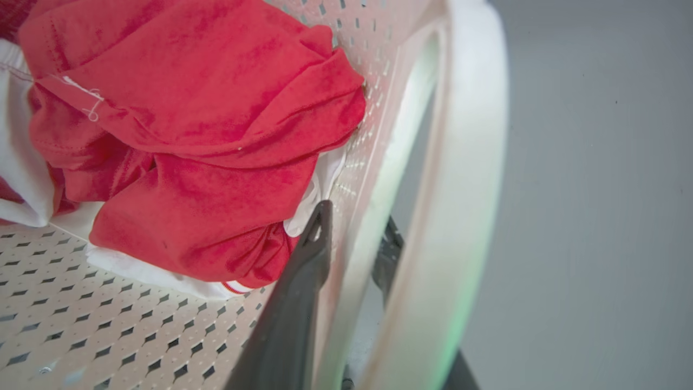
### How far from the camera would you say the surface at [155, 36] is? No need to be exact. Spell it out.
One hundred seventy-six millimetres

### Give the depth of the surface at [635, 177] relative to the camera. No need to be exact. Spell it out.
Four hundred sixty-seven millimetres

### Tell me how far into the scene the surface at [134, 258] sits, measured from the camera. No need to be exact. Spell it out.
One hundred ninety-eight millimetres

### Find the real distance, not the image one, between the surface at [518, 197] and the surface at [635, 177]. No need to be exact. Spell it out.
Two hundred forty-six millimetres

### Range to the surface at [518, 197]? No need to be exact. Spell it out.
Four hundred forty-two millimetres

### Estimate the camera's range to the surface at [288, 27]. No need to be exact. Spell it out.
One hundred ninety-four millimetres

